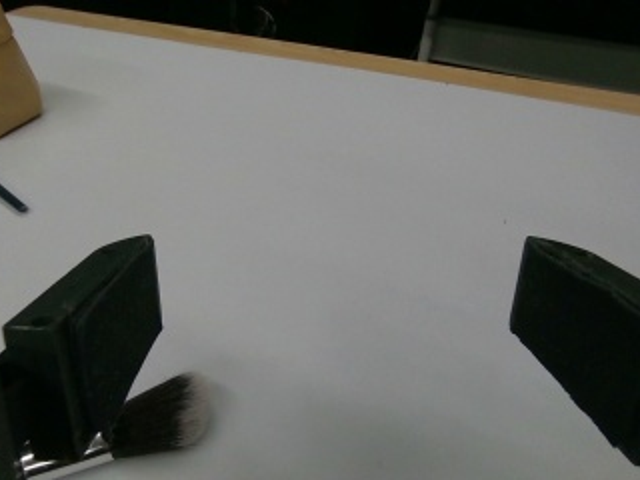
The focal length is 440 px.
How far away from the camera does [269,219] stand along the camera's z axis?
0.24 metres

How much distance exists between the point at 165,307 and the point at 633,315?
6.83 inches

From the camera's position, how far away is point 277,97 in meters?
0.35

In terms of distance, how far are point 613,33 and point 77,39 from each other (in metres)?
1.54

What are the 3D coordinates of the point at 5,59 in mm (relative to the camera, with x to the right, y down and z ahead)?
(-212, -122, 280)

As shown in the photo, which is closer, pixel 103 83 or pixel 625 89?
pixel 103 83

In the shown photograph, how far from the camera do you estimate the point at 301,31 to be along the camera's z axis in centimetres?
179.0

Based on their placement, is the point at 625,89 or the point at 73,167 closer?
the point at 73,167

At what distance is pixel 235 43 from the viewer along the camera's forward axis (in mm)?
494

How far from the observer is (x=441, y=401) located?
168mm

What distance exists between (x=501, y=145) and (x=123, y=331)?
29.4 centimetres

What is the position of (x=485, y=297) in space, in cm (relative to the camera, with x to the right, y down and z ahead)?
(7.7, 2.7, 20.7)

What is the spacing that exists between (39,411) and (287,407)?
4.41 inches

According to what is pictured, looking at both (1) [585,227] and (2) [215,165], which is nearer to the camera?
(1) [585,227]

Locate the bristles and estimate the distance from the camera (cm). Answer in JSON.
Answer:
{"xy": [159, 413], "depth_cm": 14.4}

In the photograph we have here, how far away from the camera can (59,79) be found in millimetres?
373

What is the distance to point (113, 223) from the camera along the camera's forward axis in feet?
0.77

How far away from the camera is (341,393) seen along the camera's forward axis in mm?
169
